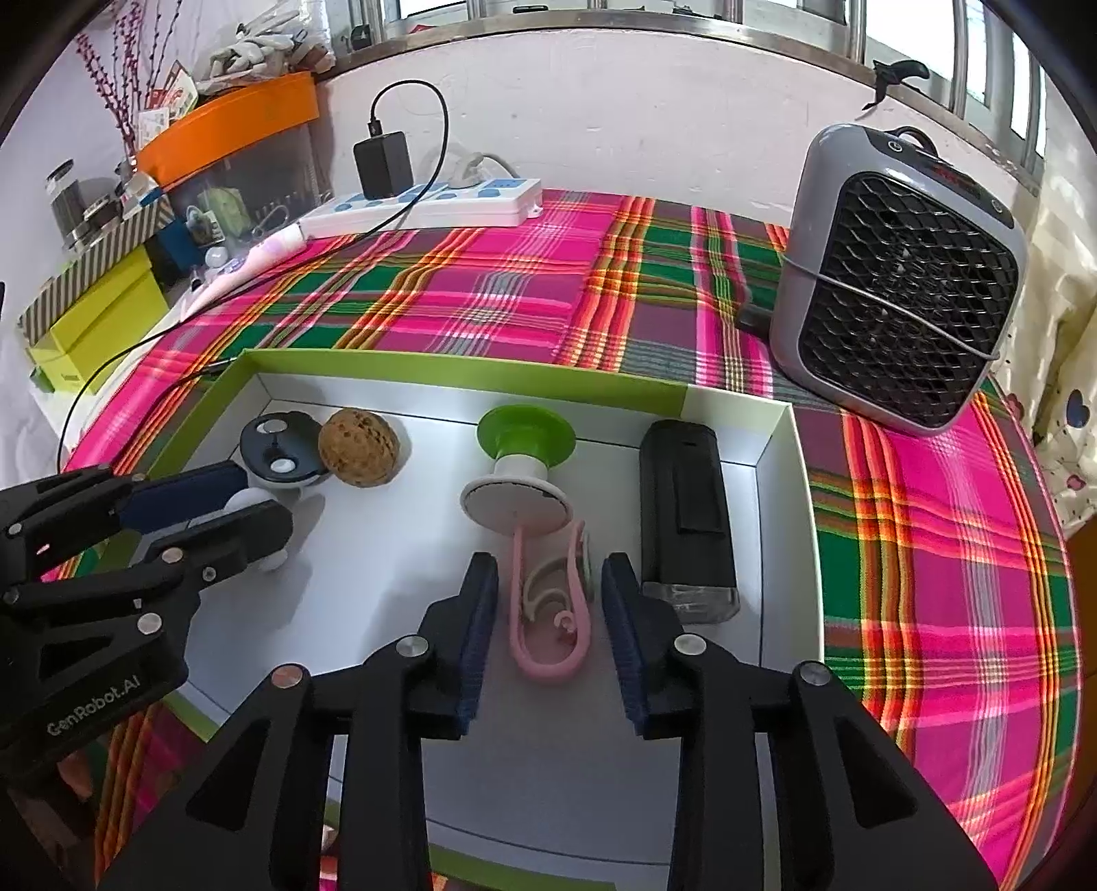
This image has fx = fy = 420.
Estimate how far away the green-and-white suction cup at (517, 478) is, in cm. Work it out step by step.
Real span: about 3.9 cm
Opposite edges: (515, 529), (520, 404)
Span in pixels = sqrt((520 - 515)^2 + (529 - 404)^2) = 125 px
Depth = focal length * real span / span in pixels = 420 * 3.9 / 125 = 13.1 cm
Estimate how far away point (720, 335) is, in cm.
20.7
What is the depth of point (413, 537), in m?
0.140
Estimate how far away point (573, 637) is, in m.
0.103
